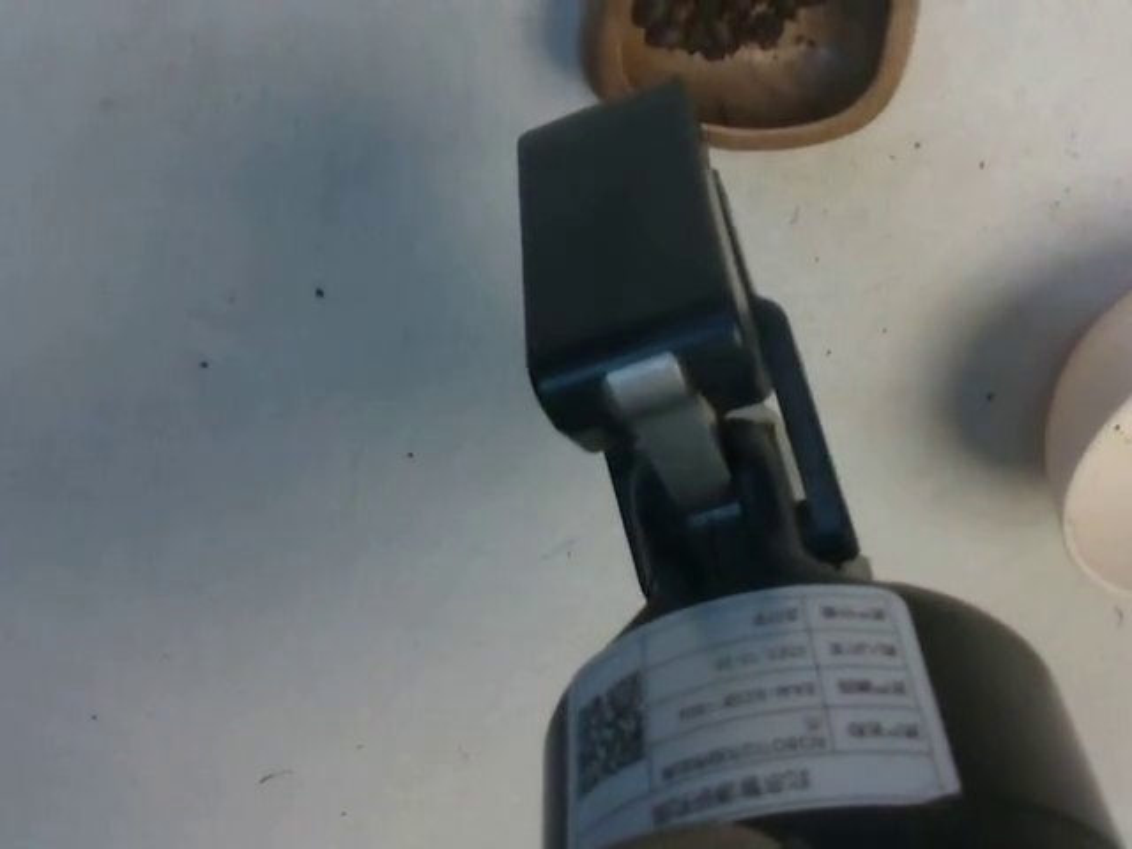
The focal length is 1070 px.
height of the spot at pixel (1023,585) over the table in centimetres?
It's 0.0 cm up.
